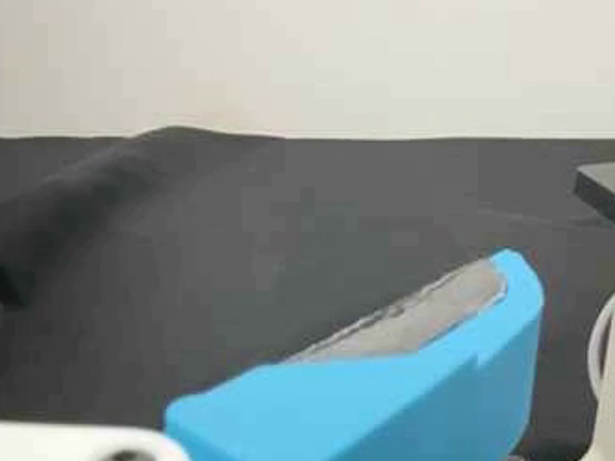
- Depth-wise, how much farther is pixel x=115, y=232 than pixel x=308, y=319?
- 0.17 metres.
- what's the real distance pixel x=302, y=186 to pixel x=560, y=208
- 0.28 metres.
- Could you estimate how far pixel x=84, y=291 is from the camera?
- 0.69 metres.
- Is pixel x=99, y=313 or is pixel x=302, y=186 the farther one from the camera?
- Pixel x=302, y=186.
- Need depth of pixel x=560, y=208 from the camera.
- 0.81 metres.
- What's the range from the camera to pixel x=162, y=99?
- 1.04 metres.
- Taking depth into account, what's the distance between pixel x=99, y=313 and pixel x=308, y=319?
- 0.16 metres.
